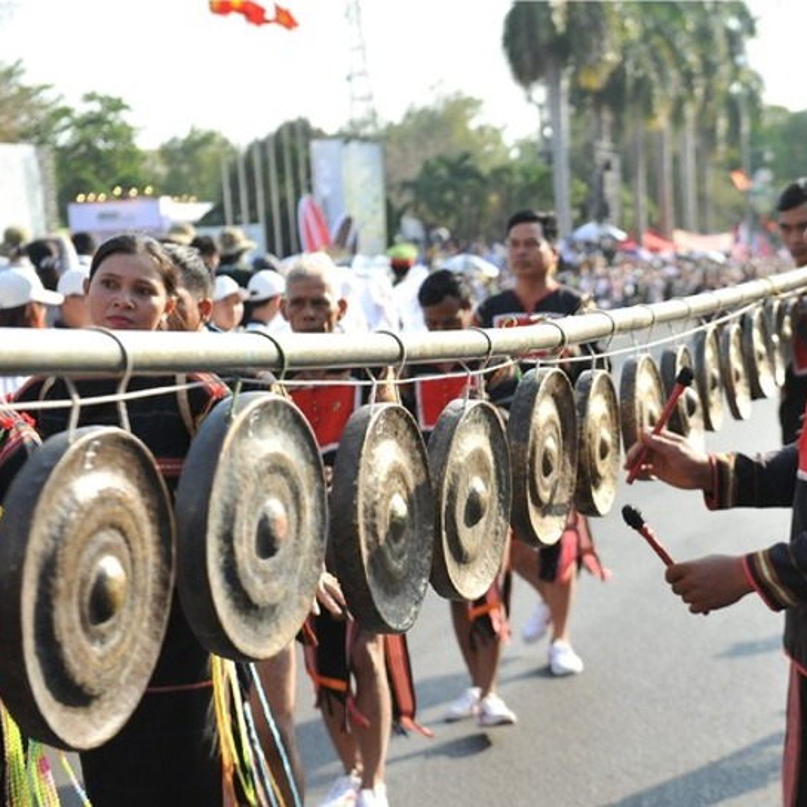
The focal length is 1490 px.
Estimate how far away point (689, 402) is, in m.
4.61
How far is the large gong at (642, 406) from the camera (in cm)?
414.5
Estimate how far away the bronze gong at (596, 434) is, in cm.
377.1
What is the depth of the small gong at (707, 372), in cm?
514.5
